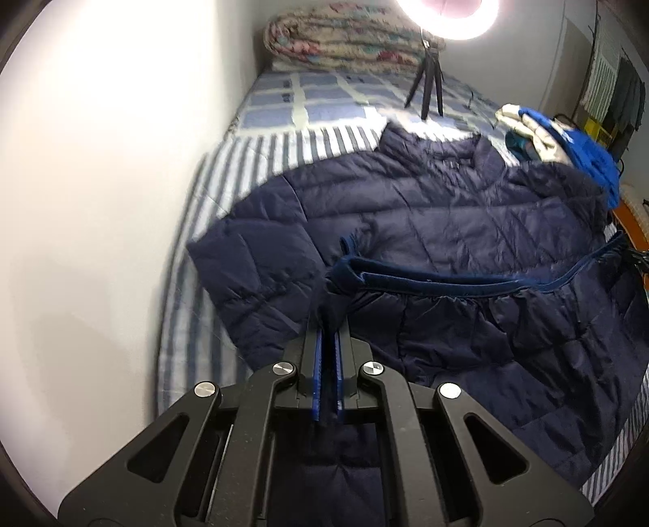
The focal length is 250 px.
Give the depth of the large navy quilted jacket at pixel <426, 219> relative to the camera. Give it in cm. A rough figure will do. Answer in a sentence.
From where the picture was taken, the large navy quilted jacket at pixel <426, 219> is about 24 centimetres away.
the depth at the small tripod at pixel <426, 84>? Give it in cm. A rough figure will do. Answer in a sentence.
The small tripod at pixel <426, 84> lies at roughly 45 centimetres from the camera.
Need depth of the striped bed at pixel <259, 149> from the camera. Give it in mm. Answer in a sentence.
The striped bed at pixel <259, 149> lies at roughly 365 millimetres from the camera.
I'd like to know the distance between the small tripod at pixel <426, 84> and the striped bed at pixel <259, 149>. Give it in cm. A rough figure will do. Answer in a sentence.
Going straight from the small tripod at pixel <426, 84> to the striped bed at pixel <259, 149> covers 42 centimetres.
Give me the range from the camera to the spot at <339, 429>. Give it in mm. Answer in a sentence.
The depth of the spot at <339, 429> is 116 millimetres.
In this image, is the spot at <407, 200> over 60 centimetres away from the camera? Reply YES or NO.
NO
